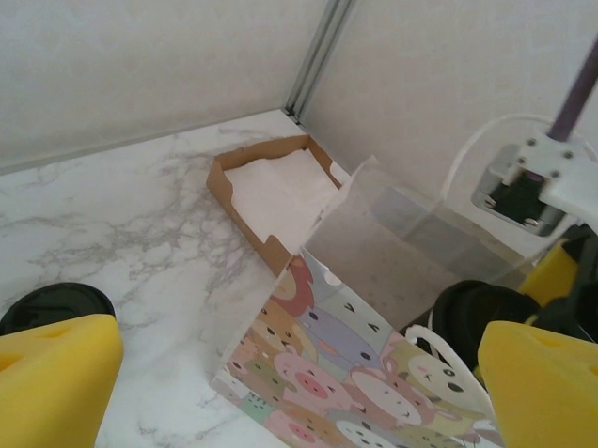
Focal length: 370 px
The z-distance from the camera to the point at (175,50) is 20.1 inches.
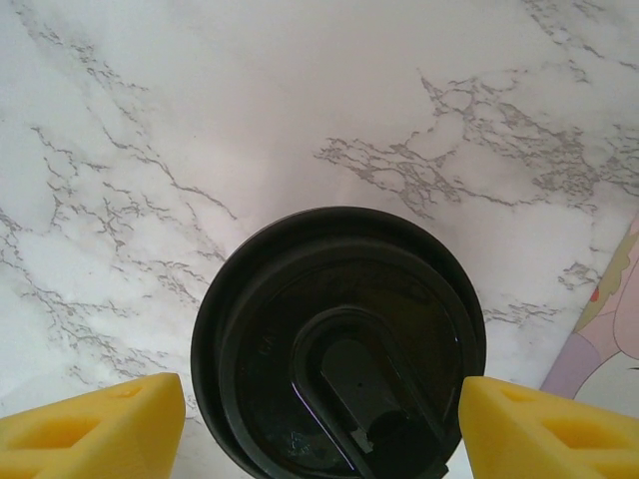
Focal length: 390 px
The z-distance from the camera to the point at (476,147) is 6.7 inches.
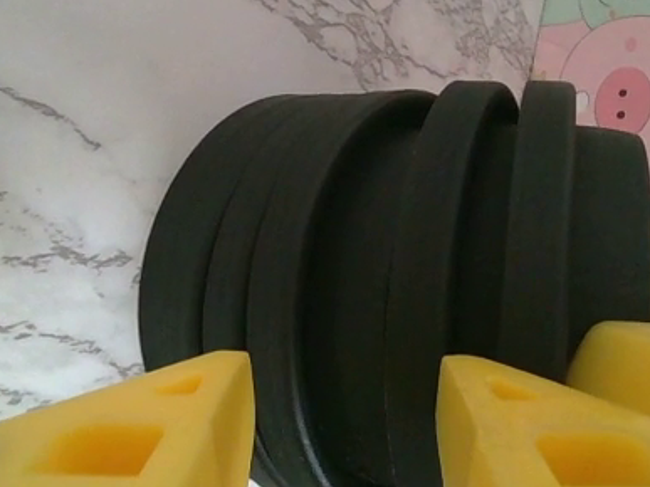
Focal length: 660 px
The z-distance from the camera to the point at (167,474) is 2.5 inches.
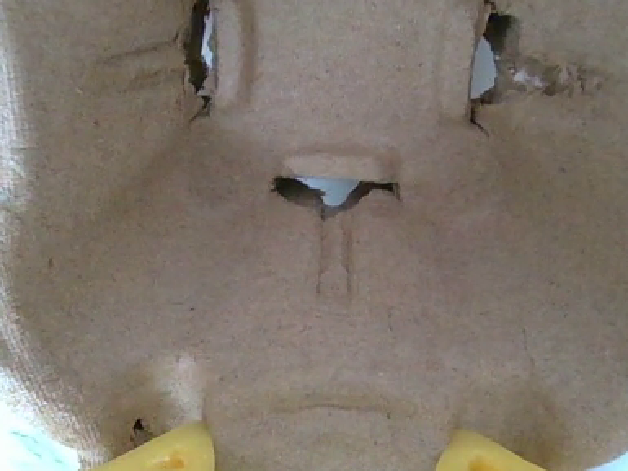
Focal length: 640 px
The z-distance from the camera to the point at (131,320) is 3.5 inches.
